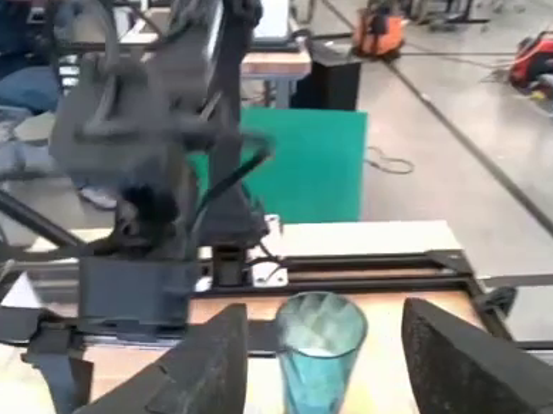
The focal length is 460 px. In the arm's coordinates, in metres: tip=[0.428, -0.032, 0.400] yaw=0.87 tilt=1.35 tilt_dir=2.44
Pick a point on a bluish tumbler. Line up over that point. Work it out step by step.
Bluish tumbler: at (319, 357)
Going straight down, the gripper lands: below the image
Offset right in the image: about 0.033 m
Offset up in the image: about 0.221 m
Image right, in the arm's axes = (cos(yaw), sin(yaw)) = (cos(0.87), sin(0.87)) = (0.645, 0.764)
Image up, in the arm's axes = (-sin(yaw), cos(yaw)) = (-0.764, 0.645)
Move = offset right * image right + offset up * image up = 0.033 * (0.645, 0.764) + 0.221 * (-0.764, 0.645) = (-0.148, 0.168) m
Target = tip + move = (0.428, -0.032) + (-0.148, 0.168) = (0.280, 0.136) m
Distance to move = sqrt((-0.148)^2 + 0.168^2) = 0.224 m
Lined up before the move (within 0.02 m)? 0.224 >= 0.02, so no
